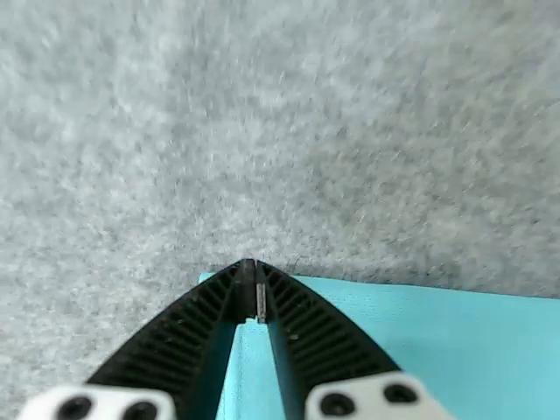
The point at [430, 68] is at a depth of 15.2 centimetres.
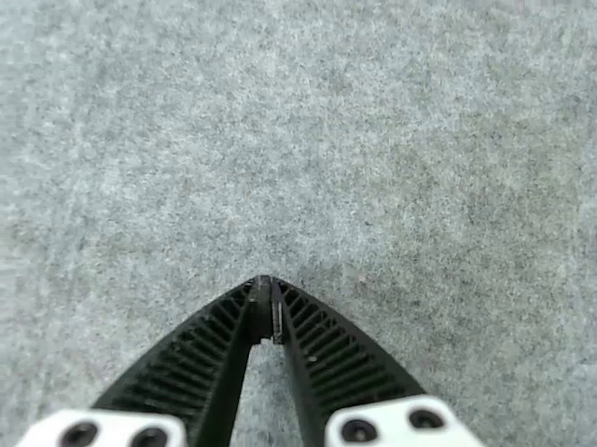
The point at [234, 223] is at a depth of 15.3 centimetres.
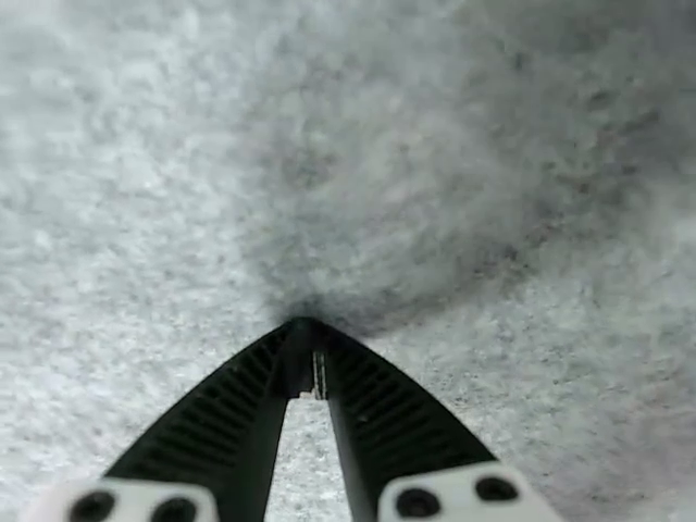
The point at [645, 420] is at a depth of 14.0 centimetres.
